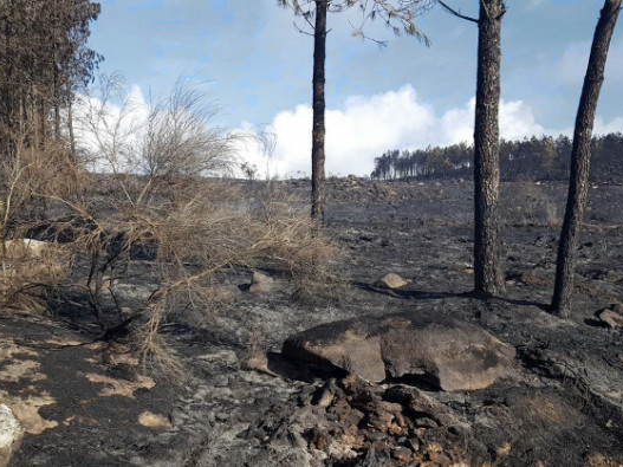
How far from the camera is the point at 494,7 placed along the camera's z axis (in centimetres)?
892

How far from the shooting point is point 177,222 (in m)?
5.94

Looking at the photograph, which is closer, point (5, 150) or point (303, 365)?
point (303, 365)

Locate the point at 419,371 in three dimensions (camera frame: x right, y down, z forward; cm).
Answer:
(105, 135, 600)

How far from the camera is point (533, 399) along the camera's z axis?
19.2 ft

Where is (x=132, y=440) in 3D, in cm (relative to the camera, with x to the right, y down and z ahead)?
(-129, 149, 440)

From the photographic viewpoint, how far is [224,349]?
6506 millimetres

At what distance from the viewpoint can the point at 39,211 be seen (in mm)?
7560

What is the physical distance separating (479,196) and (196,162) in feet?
14.0

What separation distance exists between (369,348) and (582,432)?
203 cm

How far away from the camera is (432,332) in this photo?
6295mm

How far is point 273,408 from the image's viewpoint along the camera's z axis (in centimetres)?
524

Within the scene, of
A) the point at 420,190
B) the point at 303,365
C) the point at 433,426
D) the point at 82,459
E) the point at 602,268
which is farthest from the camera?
the point at 420,190

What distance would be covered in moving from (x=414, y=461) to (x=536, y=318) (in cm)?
427

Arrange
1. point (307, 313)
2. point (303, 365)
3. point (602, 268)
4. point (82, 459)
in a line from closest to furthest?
point (82, 459)
point (303, 365)
point (307, 313)
point (602, 268)

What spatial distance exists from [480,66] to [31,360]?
7178mm

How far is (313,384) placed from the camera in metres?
5.84

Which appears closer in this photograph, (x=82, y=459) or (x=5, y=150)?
(x=82, y=459)

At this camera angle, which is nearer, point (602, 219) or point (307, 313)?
point (307, 313)

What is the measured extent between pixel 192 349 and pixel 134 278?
3053mm

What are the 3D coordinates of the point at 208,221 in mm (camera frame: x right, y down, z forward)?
(-1018, -117, 6036)

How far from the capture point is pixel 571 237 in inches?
330

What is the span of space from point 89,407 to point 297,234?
324 cm
